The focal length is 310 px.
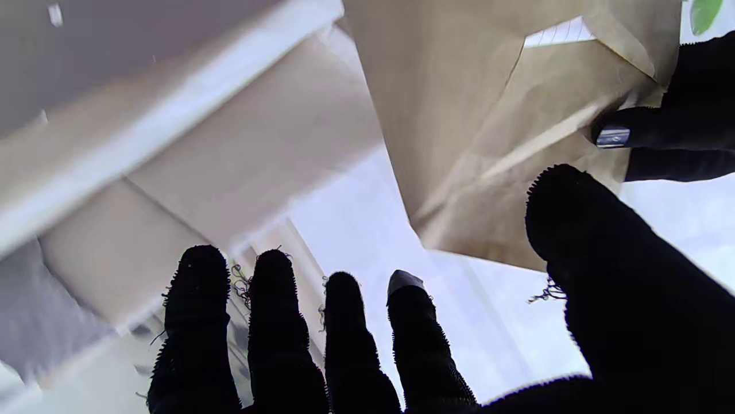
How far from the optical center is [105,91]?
411mm

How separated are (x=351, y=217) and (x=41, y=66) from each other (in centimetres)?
41.8

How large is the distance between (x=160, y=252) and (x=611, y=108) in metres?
0.605

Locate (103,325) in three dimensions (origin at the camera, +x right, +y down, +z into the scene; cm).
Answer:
(-43.4, 20.0, 52.1)

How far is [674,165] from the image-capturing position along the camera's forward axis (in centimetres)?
18.8

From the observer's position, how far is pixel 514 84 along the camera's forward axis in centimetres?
16.5

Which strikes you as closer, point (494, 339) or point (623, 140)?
point (623, 140)

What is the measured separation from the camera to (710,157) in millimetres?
177

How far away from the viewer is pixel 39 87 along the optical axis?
1.090 feet

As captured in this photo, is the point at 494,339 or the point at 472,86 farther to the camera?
the point at 494,339

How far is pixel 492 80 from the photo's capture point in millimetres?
160

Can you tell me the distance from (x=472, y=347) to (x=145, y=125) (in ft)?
2.241

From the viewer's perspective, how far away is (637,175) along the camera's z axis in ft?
0.661

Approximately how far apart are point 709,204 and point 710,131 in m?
0.673

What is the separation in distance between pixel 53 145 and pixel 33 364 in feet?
1.183

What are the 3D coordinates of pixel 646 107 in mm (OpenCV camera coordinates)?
(164, -57, 179)

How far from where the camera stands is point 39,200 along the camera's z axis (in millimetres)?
447

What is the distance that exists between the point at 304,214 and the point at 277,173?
0.265ft

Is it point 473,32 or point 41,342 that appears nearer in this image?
point 473,32

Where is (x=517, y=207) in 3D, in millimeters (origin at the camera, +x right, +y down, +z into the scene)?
(95, 1, 191)

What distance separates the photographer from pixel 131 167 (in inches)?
19.47
